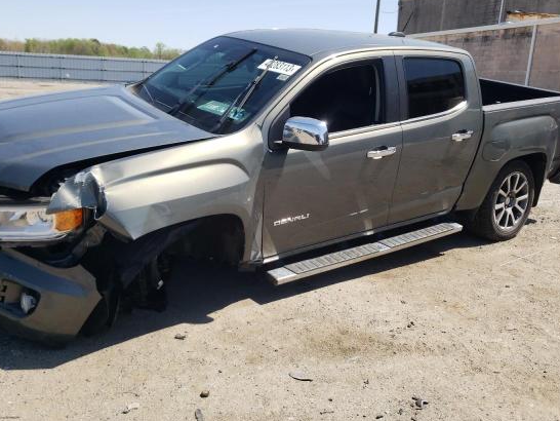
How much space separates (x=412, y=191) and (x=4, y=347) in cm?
318

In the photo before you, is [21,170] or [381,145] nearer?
[21,170]

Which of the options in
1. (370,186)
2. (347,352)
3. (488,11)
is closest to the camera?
(347,352)

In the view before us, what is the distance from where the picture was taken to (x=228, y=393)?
9.95 ft

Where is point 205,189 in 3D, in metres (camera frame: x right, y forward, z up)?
(-0.44, 3.25, 0.13)

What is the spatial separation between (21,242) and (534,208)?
617cm

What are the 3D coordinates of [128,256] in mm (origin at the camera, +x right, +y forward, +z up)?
(-881, 3161, -265)

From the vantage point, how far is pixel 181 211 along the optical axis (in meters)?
3.15

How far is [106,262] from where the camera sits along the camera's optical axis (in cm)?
313

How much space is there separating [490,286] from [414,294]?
729 millimetres

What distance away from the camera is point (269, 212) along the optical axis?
3662 millimetres

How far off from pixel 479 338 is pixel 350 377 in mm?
1116

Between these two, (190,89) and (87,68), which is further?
(87,68)

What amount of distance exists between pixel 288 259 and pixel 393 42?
1963mm

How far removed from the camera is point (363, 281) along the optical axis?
456 cm

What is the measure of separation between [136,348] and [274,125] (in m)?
1.66

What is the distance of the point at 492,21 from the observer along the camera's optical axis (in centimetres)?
3587

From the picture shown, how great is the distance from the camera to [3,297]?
2978 millimetres

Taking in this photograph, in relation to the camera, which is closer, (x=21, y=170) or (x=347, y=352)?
(x=21, y=170)

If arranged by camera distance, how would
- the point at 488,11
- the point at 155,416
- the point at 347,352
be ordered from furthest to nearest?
1. the point at 488,11
2. the point at 347,352
3. the point at 155,416

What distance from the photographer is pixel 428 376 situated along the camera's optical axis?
3.35 metres

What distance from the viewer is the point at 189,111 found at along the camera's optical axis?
3829 mm

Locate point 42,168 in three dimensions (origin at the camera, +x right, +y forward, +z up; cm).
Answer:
(-124, 281, 22)
